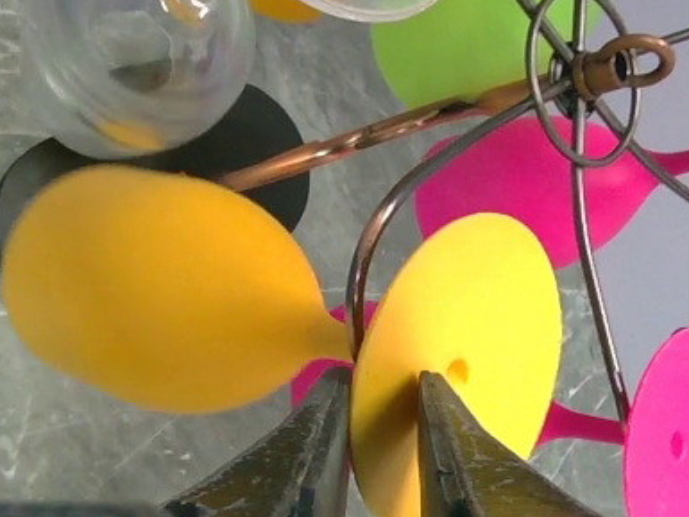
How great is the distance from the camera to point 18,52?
1.390 feet

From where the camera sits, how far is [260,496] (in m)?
0.08

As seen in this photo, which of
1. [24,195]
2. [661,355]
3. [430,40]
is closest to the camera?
[661,355]

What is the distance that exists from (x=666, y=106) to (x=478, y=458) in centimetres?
62.7

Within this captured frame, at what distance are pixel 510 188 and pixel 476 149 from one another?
1.23 inches

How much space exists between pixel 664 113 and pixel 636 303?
211 mm

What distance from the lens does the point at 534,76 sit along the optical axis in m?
0.20

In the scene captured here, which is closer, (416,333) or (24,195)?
(416,333)

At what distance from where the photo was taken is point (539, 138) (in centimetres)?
32.6

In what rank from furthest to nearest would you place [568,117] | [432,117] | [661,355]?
[432,117] → [568,117] → [661,355]

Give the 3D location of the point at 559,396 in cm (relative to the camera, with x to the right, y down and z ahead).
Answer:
(22.5, 14.4, 71.3)

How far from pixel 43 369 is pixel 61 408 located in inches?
1.00

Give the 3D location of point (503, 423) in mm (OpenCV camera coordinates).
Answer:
(39, 41, 169)

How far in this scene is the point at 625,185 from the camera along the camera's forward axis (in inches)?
11.59

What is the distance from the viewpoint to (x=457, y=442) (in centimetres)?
10.6

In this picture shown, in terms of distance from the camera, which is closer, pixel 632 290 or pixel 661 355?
pixel 661 355

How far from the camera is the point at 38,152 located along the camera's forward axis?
1.328 ft

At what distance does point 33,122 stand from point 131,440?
199mm

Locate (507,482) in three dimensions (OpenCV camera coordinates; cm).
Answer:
(2.1, 2.8, 8.6)

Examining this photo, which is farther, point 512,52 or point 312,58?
point 312,58

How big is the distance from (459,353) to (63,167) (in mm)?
323

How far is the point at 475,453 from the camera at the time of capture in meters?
0.10

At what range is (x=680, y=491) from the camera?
20.3 cm
